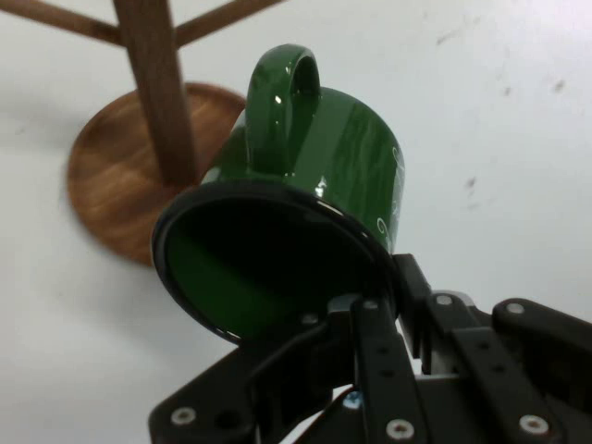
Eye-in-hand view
estimated depth of point x=90, y=242: 14.1 in.
camera-to-green mug near x=341, y=156 distance: 7.1 in.
point x=527, y=281 range from camera: 14.8 in.
camera-to-point x=560, y=424 distance: 3.6 in.
